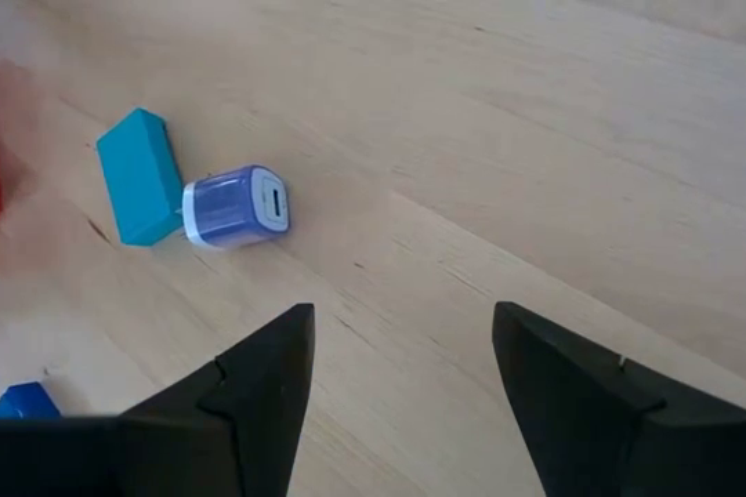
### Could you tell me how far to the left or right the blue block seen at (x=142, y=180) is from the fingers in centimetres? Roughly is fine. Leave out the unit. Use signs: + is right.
-12

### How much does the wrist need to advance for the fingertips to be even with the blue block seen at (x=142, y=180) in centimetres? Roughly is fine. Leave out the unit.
12

